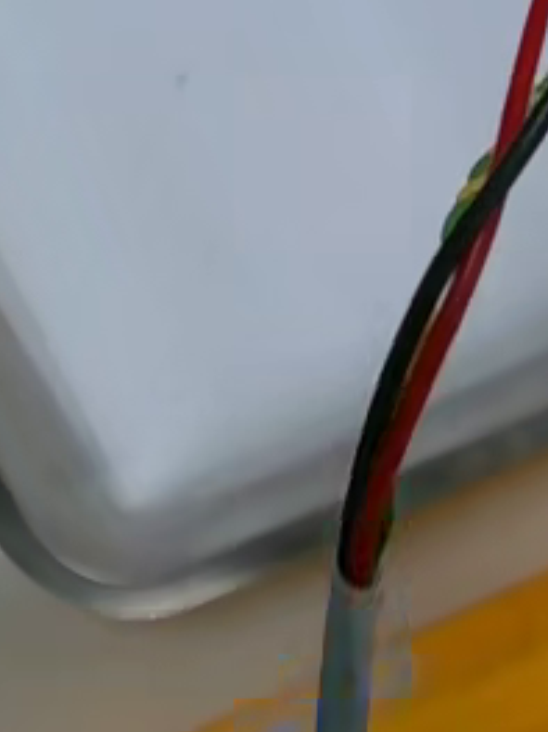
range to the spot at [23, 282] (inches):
11.6
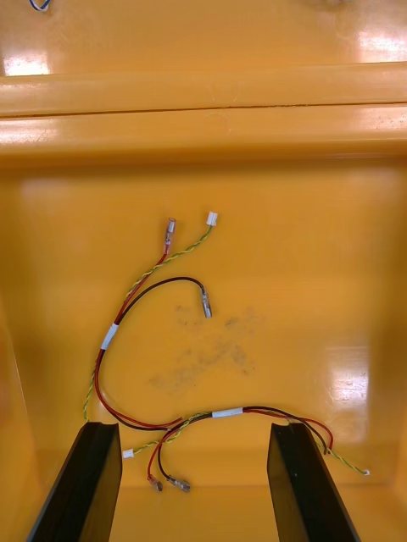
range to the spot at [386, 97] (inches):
5.4
